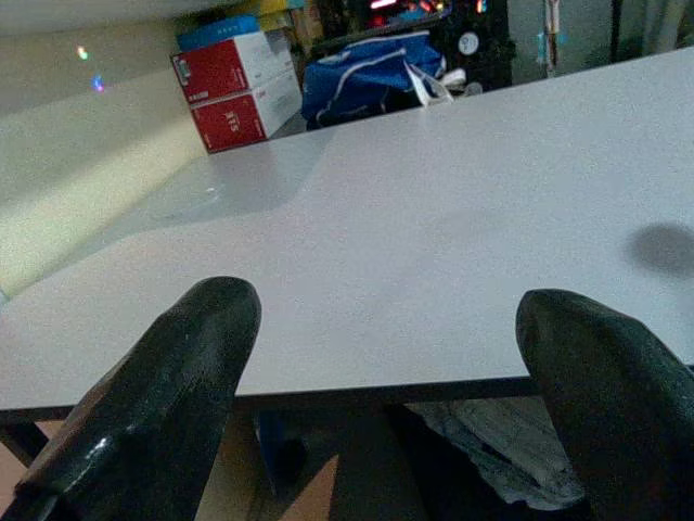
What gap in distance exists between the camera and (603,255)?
33.1cm

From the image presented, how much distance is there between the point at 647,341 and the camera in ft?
0.23

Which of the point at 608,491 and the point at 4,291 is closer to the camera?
the point at 608,491

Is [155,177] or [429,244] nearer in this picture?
[429,244]

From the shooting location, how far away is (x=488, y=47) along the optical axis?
1.12 meters

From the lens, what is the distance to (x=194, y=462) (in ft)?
0.23

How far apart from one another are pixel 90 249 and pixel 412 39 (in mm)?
779

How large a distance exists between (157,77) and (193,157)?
6.60 inches

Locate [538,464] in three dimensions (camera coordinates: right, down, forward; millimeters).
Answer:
(315, 341, 739)

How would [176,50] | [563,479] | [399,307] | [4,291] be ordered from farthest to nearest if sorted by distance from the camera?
[176,50] → [563,479] → [4,291] → [399,307]

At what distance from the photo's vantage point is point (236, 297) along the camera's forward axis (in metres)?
0.09

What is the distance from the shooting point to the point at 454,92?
985 millimetres

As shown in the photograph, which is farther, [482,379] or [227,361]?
[482,379]

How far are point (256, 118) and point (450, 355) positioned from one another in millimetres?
815

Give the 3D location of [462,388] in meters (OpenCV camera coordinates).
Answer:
(0.065, 0.074, 0.257)

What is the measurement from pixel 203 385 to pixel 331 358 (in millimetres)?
239

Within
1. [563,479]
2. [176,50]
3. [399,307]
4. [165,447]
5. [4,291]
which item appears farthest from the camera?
[176,50]

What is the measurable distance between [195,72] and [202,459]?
1.00 m

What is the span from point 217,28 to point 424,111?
18.39 inches

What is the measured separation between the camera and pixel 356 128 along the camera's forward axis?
856 millimetres

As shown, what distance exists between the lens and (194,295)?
0.09 meters

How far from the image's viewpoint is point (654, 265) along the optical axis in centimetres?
30.9

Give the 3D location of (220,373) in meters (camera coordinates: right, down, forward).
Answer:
(-0.024, 0.021, 0.081)
